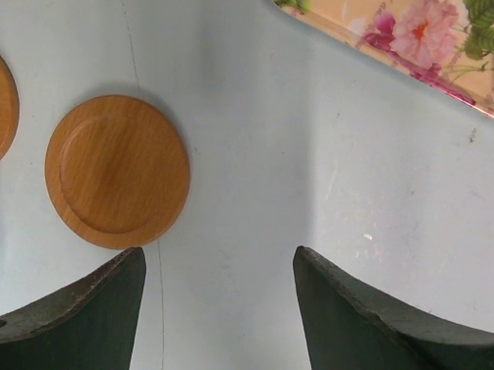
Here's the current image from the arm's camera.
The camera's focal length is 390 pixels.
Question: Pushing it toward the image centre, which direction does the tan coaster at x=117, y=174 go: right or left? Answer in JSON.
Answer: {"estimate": "right"}

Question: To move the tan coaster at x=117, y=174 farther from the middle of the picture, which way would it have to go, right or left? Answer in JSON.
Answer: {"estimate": "left"}

